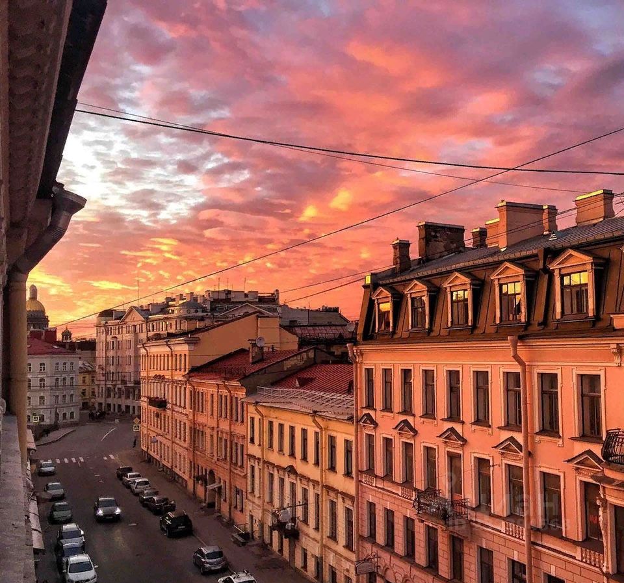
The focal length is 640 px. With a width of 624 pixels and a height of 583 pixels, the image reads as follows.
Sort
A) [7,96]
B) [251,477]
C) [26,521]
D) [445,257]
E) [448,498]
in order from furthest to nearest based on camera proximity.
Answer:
[251,477] → [445,257] → [448,498] → [26,521] → [7,96]

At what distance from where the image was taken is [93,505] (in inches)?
1900

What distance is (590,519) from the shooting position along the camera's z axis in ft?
56.8

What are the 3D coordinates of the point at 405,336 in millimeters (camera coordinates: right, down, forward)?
(3768, 1799, 25547)

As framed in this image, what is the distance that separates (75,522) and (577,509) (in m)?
36.3

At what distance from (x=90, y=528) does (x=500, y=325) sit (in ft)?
108

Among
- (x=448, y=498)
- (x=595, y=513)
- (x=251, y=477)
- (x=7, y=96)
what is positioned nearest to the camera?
(x=7, y=96)

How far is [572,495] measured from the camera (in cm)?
1777

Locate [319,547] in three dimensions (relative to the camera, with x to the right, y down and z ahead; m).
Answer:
(0.36, 12.42, 30.88)

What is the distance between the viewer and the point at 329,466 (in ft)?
100

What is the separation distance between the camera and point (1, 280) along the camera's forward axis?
7.86m

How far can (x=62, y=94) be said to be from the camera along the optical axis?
6.91m

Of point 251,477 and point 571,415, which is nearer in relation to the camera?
point 571,415

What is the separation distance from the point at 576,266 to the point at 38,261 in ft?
46.6

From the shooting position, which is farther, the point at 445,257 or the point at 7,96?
the point at 445,257

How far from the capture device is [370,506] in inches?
1086

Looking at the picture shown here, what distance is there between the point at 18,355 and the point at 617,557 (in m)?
14.9

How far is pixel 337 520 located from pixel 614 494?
16.4 metres

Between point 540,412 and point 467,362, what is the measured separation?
3568mm

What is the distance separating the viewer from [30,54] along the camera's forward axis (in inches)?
171

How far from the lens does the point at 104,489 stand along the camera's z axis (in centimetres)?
5444

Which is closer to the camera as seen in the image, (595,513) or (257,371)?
(595,513)

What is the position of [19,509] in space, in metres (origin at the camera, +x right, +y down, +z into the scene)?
(-2.66, 1.99, 5.79)
